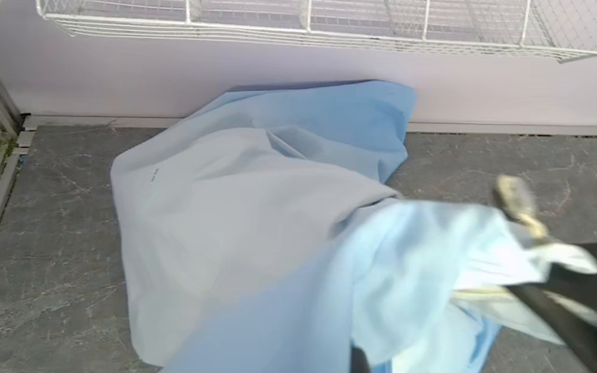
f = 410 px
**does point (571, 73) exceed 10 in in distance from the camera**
yes

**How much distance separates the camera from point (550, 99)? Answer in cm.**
72.7 cm

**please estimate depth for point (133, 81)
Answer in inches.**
25.0 in

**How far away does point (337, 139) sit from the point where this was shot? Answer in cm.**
61.4 cm

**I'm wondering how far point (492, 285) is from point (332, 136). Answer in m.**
0.453 m

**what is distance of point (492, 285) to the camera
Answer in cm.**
17.7 cm

